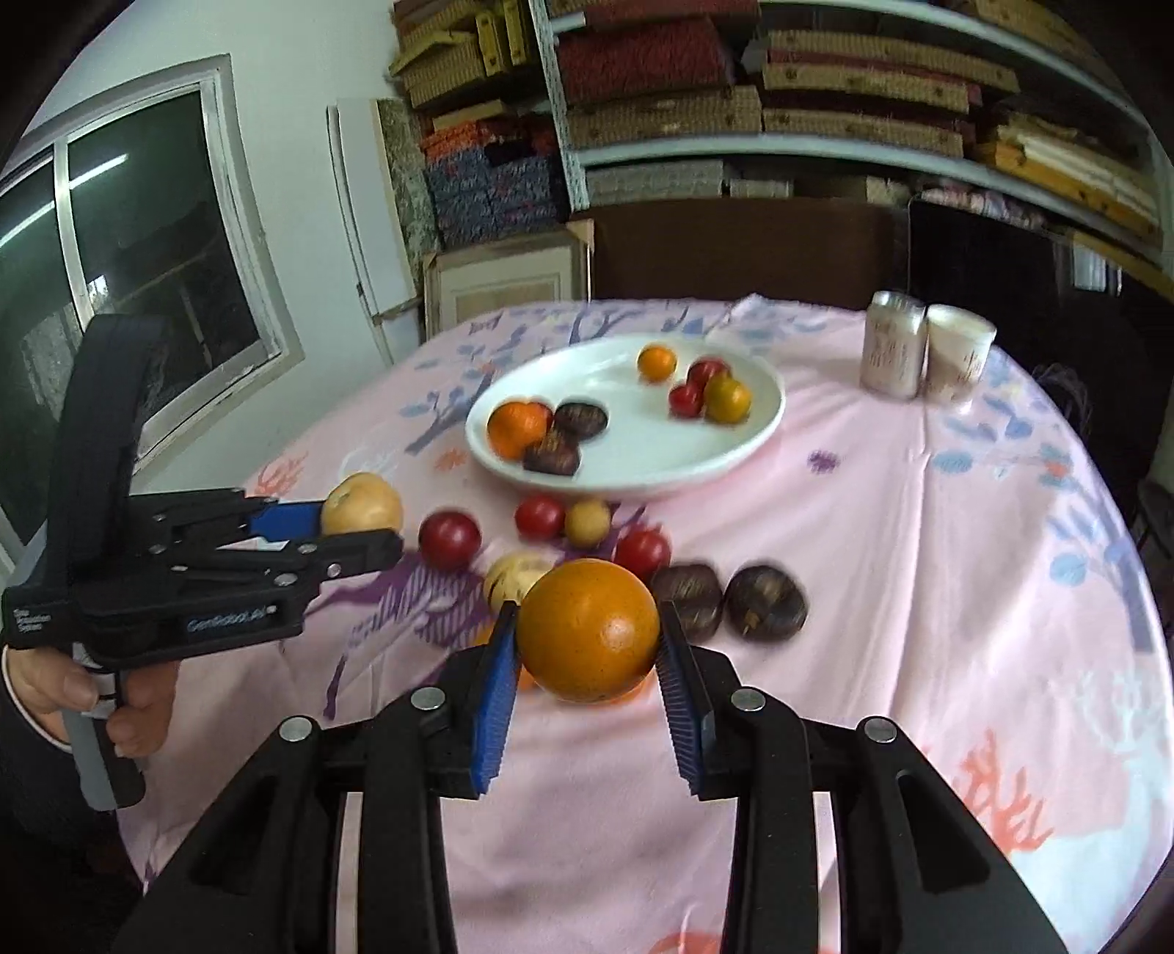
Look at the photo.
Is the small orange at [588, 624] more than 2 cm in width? Yes
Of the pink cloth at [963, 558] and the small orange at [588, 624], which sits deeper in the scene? pink cloth
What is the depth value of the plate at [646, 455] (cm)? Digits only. 33.1
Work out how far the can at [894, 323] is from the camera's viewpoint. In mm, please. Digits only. 312
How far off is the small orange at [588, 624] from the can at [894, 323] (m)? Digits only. 0.389
